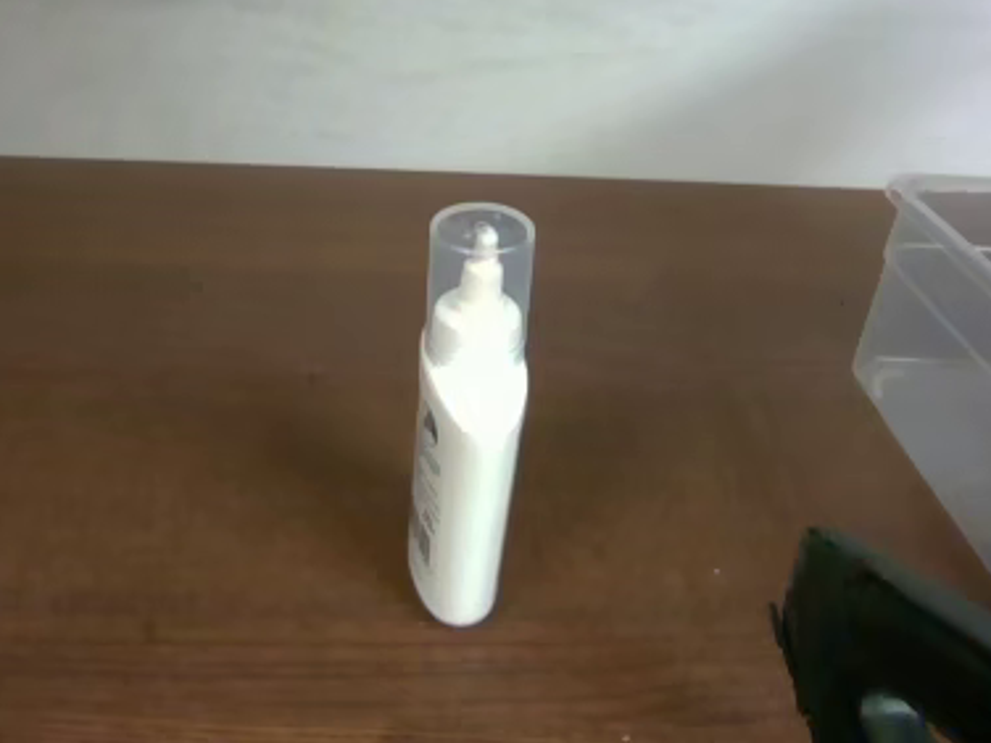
Q1. open gripper how much for the bottle (centimetres)? Number only.
A1. 3.0

Q2. What's the camera depth reading for the bottle (centimetres)? Number only.
A2. 24.5

